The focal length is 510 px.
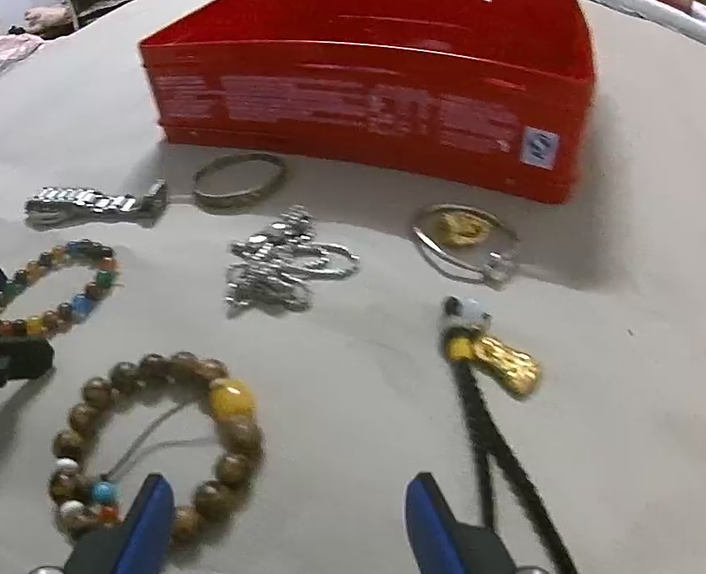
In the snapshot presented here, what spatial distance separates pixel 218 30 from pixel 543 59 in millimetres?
253

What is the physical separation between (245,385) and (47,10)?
300.4 cm

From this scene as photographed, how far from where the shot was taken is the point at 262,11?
1.229 ft

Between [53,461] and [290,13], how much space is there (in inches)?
16.11

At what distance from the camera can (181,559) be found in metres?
0.13

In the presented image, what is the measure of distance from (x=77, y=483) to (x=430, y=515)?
4.42 inches

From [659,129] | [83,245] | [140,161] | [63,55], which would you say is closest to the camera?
[83,245]

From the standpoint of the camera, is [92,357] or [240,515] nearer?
[240,515]

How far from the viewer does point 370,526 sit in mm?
134

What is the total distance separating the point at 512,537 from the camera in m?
0.13

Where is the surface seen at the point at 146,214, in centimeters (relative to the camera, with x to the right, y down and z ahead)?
(-10.4, -4.0, 24.3)

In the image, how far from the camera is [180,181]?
263mm

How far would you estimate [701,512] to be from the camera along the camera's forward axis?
0.13 metres

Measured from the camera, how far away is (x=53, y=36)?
213.9cm

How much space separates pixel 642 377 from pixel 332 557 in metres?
0.13

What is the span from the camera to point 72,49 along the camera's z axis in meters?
0.51

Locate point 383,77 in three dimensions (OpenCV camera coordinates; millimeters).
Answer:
(16, -100, 224)

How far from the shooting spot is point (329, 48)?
0.22 metres

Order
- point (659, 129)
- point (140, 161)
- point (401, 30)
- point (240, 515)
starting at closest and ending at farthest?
point (240, 515) → point (140, 161) → point (659, 129) → point (401, 30)

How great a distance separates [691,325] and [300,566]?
0.18m

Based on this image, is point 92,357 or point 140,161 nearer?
point 92,357

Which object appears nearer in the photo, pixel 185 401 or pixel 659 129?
pixel 185 401

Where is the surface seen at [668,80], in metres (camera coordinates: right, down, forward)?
(0.307, -0.209, 0.389)
